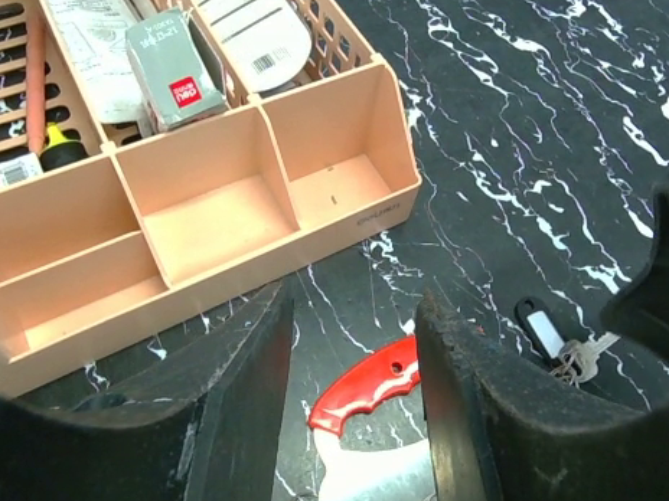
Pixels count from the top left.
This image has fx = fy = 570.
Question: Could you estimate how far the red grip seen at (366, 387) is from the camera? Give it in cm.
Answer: 32.3 cm

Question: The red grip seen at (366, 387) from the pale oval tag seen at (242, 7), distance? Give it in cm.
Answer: 28.4 cm

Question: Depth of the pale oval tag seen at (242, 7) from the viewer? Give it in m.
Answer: 0.411 m

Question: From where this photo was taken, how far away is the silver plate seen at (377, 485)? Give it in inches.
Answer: 11.9 in

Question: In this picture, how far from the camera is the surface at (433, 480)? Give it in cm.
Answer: 30.6 cm

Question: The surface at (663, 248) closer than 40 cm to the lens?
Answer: yes

